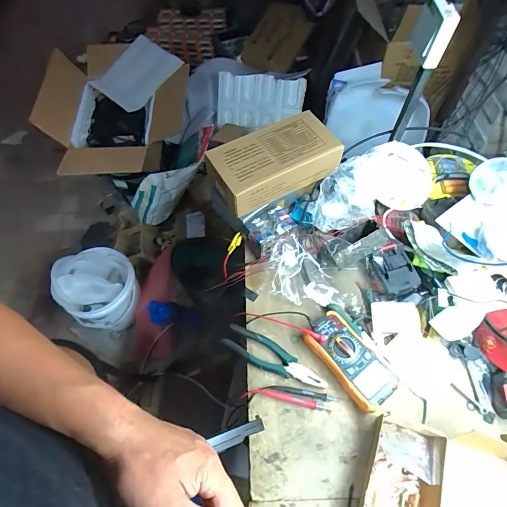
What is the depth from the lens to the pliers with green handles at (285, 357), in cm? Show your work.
Edges: (229, 326), (327, 388)
Real span parallel to the image plane ≈ 20.9 cm
Span in the image = sqrt((327 - 229)^2 + (388 - 326)^2) = 116 px
Focal length ≈ 360 px
Distance = focal length * real span / span in the image = 360 * 20.9 / 116 = 64.9 cm
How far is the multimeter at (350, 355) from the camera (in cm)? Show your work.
Edges: (314, 320), (385, 400)
Real span parallel to the image plane ≈ 19.1 cm
Span in the image = sqrt((385 - 314)^2 + (400 - 320)^2) = 107 px
Distance = focal length * real span / span in the image = 360 * 19.1 / 107 = 64.3 cm
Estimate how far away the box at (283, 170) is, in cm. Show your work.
Edges: (216, 188), (333, 135)
Real span parallel to the image plane ≈ 26.9 cm
Span in the image = sqrt((333 - 216)^2 + (188 - 135)^2) = 128 px
Distance = focal length * real span / span in the image = 360 * 26.9 / 128 = 75.7 cm
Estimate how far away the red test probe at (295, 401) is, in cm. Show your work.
Edges: (251, 391), (330, 411)
Real span parallel to the image plane ≈ 14.2 cm
Span in the image = sqrt((330 - 251)^2 + (411 - 391)^2) = 81 px
Distance = focal length * real span / span in the image = 360 * 14.2 / 81 = 63.1 cm
